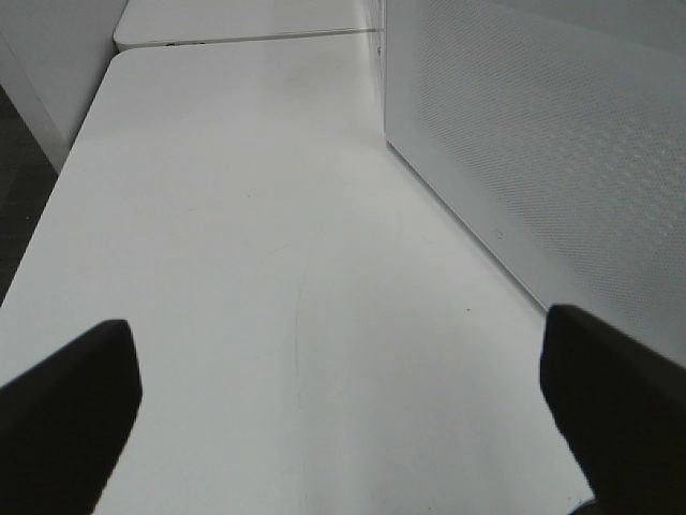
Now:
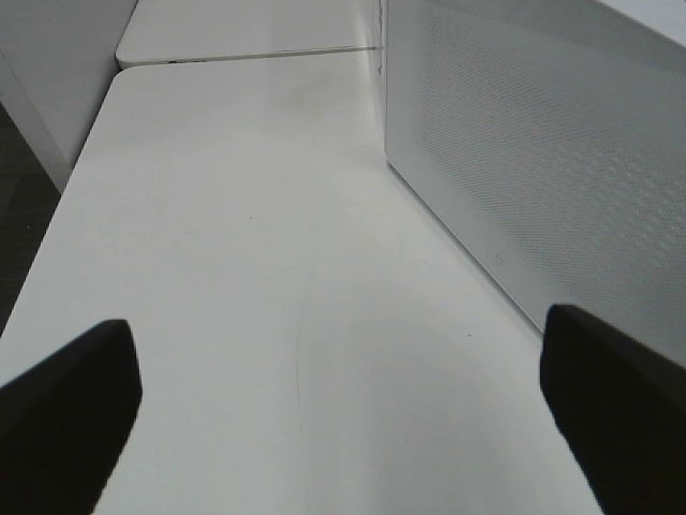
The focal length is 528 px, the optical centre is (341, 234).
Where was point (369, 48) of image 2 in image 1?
[368, 30]
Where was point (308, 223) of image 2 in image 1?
[310, 204]
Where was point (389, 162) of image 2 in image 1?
[389, 142]
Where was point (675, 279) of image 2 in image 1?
[685, 250]
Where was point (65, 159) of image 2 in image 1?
[63, 139]
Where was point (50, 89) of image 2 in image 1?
[48, 69]
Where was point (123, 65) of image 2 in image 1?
[121, 48]
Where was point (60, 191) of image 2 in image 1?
[57, 171]
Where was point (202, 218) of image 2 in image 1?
[202, 199]
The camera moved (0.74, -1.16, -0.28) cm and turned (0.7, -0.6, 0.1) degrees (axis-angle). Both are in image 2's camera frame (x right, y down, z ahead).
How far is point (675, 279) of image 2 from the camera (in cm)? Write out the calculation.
Same point in image 1: (685, 250)
Lens distortion: small
Without the rotation = (685, 250) rotated by (-0.7, 0.6, -0.1) degrees = (693, 256)
Shift in y = 256 - 279 = -23 px
Pixels from centre = 256 - 234 = 22 px
Depth = (focal length * move down - pixels from centre * move ahead) / shift = (528 * (-1.16) - 22 * (-0.28)) / (-23) = (-612.48 - (-6.16)) / (-23) = -606.32 / (-23) = 26.4 cm
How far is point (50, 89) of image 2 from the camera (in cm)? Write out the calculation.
Same point in image 1: (48, 69)
Lens distortion: small
Without the rotation = (48, 69) rotated by (-0.7, 0.6, -0.1) degrees = (56, 77)
Shift in y = 77 - 89 = -12 px
Pixels from centre = 77 - 234 = -157 px
Depth = (focal length * move down - pixels from centre * move ahead) / shift = (528 * (-1.16) - (-157) * (-0.28)) / (-12) = (-612.48 - 43.96) / (-12) = -656.44 / (-12) = 54.7 cm
